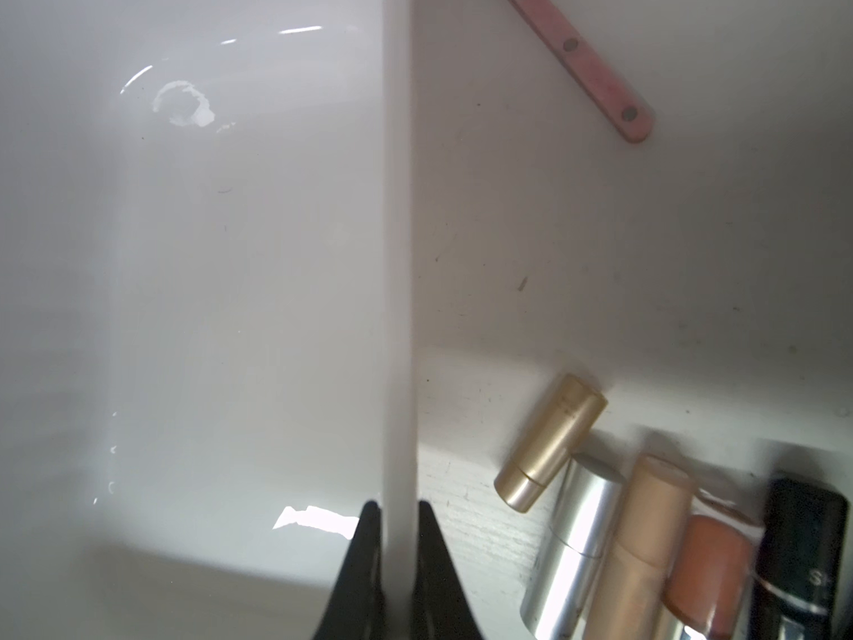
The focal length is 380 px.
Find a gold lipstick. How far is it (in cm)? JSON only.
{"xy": [549, 440], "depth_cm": 17.1}
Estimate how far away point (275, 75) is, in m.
0.143
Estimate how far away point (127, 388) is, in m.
0.153
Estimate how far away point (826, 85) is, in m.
0.150
